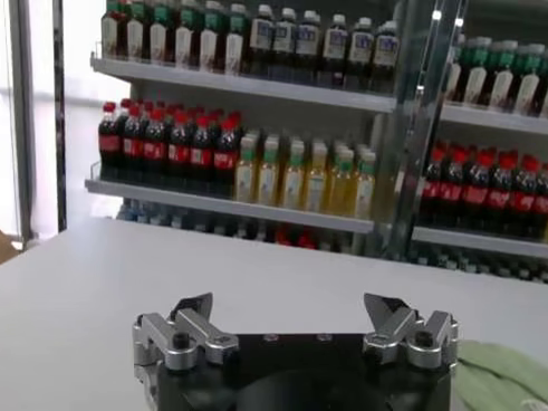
<question>Seen from the camera, which is farther off, the spot at pixel x=131, y=284 or the spot at pixel x=286, y=61?</question>
<answer>The spot at pixel x=286, y=61</answer>
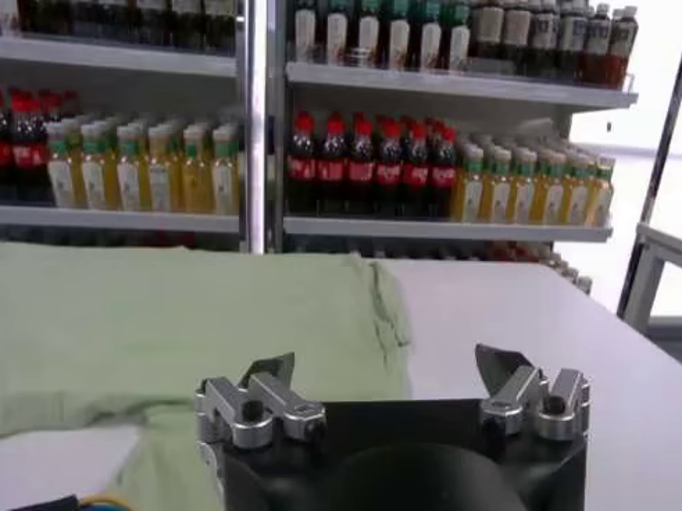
<question>Seen from the camera, which is farther off, the spot at pixel x=70, y=46 or the spot at pixel x=347, y=340?</question>
<answer>The spot at pixel x=70, y=46</answer>
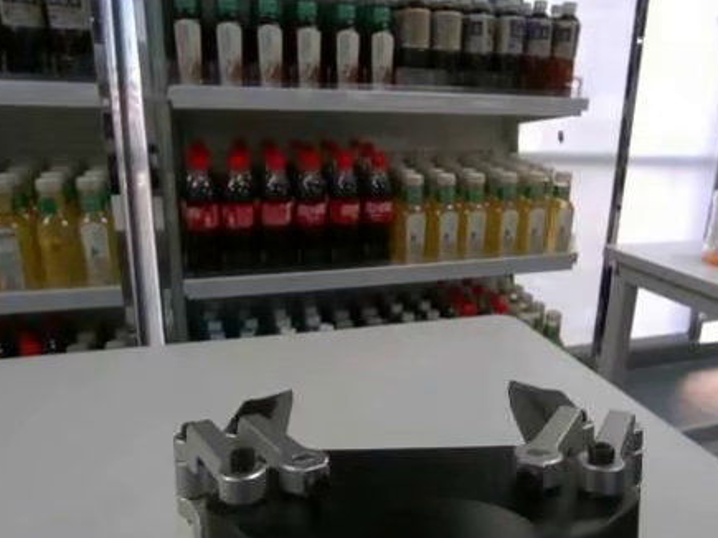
<question>Seen from the camera, which is farther off, the spot at pixel x=438, y=84 or the spot at pixel x=472, y=127?</question>
<answer>The spot at pixel x=472, y=127</answer>
